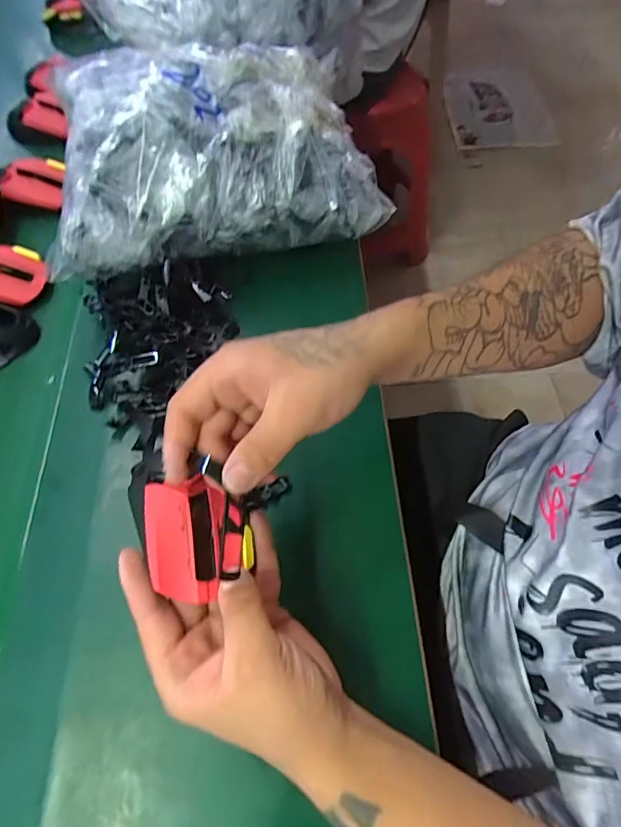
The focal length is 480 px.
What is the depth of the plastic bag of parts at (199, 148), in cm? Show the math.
Edge pixels: (48, 256), (394, 206)
Actual size ≈ 34.9 cm
Apparent size = √((394 − 48)² + (256 − 206)²) = 350 px
Distance = focal length × actual size ÷ apparent size = 480 × 34.9 ÷ 350 = 47.9 cm
